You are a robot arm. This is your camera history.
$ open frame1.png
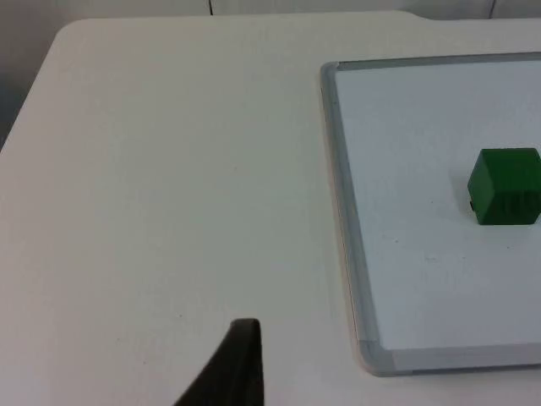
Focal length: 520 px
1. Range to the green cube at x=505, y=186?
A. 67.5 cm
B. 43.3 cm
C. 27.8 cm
B
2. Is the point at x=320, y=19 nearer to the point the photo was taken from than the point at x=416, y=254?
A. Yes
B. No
B
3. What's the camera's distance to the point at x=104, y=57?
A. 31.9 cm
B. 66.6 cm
B
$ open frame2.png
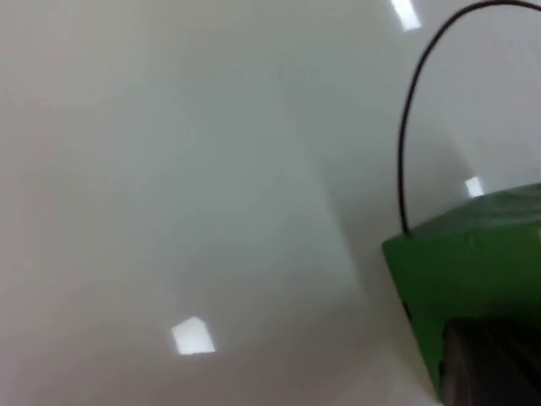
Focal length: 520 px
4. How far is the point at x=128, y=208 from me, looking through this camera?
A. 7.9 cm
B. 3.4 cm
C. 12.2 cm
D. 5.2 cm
C
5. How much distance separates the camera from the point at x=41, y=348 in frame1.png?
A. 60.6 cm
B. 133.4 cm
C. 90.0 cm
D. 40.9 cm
D
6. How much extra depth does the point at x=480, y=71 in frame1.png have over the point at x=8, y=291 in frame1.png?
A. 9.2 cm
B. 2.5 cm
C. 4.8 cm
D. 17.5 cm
D
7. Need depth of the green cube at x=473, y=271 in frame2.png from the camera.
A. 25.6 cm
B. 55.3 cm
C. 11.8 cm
C
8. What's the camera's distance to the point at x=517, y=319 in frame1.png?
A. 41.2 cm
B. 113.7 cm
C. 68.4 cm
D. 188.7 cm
A
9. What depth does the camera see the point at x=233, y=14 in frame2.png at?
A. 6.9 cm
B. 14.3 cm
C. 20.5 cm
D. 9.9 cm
B
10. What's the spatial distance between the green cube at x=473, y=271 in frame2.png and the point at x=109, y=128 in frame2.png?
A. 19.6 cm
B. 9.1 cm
B
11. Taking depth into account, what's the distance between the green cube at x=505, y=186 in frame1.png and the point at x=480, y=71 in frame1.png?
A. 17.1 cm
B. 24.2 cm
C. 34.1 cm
B
